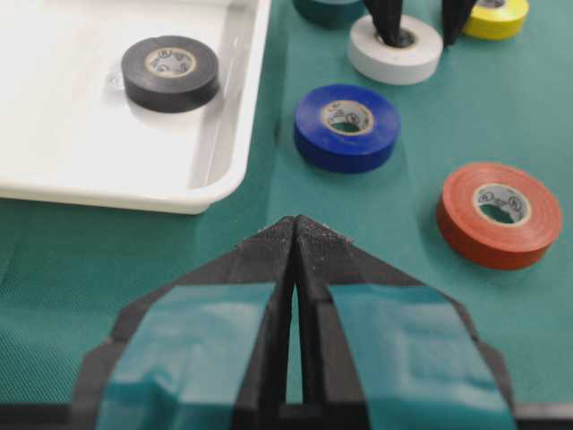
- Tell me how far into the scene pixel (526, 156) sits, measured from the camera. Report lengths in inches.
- Approx. 14.9 inches
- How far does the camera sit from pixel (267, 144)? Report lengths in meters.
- Approx. 0.367 meters
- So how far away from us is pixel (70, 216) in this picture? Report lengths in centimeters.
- Approx. 31.6 centimeters
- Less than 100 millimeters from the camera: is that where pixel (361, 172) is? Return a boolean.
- False
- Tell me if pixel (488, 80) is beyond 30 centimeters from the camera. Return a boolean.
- True
